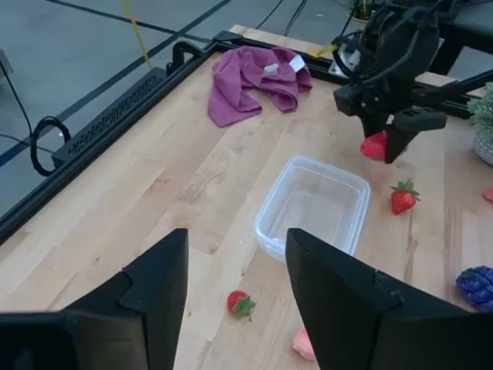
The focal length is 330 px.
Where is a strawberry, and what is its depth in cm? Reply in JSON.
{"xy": [405, 195], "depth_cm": 48.5}
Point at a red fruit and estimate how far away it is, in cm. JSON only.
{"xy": [373, 147], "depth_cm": 52.5}
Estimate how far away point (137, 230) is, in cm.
45.8
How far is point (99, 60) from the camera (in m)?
2.44
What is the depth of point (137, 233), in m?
0.45
